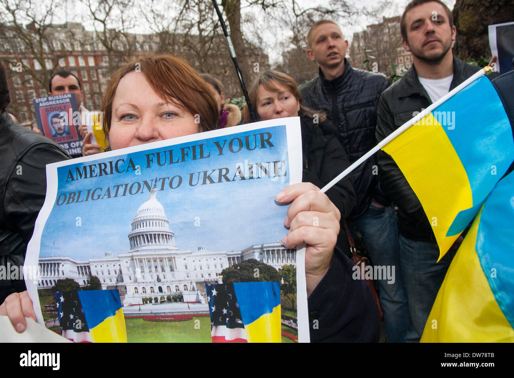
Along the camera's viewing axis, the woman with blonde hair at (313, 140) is seven feet out.
